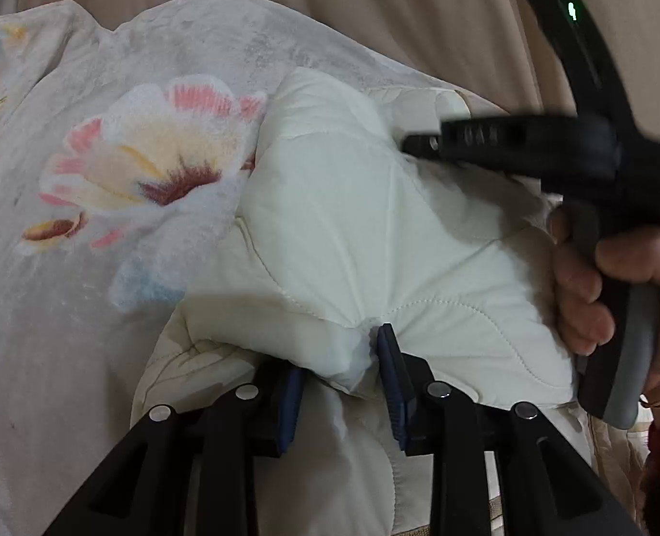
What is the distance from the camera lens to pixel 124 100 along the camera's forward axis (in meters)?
0.181

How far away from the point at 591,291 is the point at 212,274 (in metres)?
0.164

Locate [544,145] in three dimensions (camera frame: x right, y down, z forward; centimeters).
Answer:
(7.5, -4.3, 7.7)

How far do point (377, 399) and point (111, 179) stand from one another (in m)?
0.196

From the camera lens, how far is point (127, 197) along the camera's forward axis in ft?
0.474

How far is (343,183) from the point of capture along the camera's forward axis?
0.134 metres

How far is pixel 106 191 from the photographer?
142 millimetres

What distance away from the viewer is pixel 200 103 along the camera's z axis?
20.3 cm

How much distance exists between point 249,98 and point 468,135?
0.196m

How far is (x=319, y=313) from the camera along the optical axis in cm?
10.7

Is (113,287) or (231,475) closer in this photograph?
(231,475)

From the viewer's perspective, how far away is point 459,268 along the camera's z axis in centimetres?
14.5

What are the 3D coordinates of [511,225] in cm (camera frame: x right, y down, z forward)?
(11.2, -2.6, 15.7)

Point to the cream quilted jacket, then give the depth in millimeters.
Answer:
(366, 236), 133 millimeters

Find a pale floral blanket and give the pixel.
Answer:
(77, 163)

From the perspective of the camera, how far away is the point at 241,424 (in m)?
0.062

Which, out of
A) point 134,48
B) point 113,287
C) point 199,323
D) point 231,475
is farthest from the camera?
point 134,48

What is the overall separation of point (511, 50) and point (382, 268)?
1.264ft

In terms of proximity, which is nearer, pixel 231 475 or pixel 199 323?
pixel 231 475
